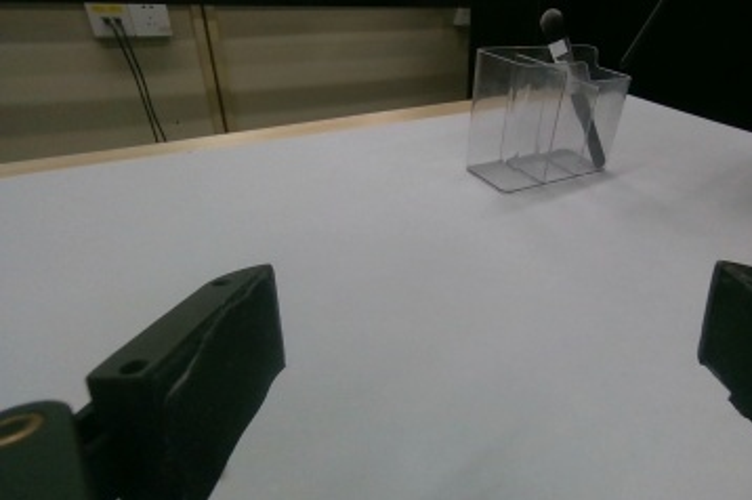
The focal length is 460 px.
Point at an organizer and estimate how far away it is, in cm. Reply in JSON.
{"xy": [549, 103], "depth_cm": 34.0}
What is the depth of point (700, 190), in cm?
40.6
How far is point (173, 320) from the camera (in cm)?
6.9
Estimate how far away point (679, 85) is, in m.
0.973
